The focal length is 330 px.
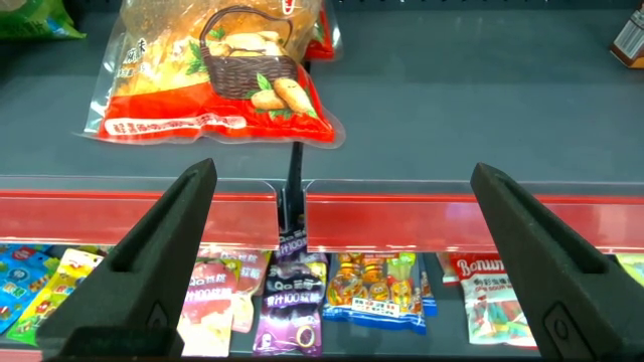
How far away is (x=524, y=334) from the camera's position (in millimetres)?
542

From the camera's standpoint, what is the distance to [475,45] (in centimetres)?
34.4

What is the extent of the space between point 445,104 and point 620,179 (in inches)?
5.18

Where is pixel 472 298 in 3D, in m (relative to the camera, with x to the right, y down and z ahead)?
(0.268, 0.199, 0.578)

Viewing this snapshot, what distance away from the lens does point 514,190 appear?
10.8 centimetres

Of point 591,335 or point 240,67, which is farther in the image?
point 240,67

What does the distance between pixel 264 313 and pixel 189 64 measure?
48.4 centimetres

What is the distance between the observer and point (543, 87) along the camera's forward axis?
0.960ft

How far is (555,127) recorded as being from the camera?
25.7 centimetres

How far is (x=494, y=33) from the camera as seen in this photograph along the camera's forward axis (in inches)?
14.22

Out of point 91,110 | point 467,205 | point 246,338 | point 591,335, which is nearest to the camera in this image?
point 591,335

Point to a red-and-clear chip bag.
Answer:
(217, 69)

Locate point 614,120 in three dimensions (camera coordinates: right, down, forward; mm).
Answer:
(236, -53, 261)

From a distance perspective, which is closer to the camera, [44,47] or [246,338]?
[44,47]

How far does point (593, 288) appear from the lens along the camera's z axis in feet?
0.240

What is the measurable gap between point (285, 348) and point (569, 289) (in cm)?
56.0

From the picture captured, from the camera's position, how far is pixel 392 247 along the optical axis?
0.226 metres

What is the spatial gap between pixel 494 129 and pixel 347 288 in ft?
1.365
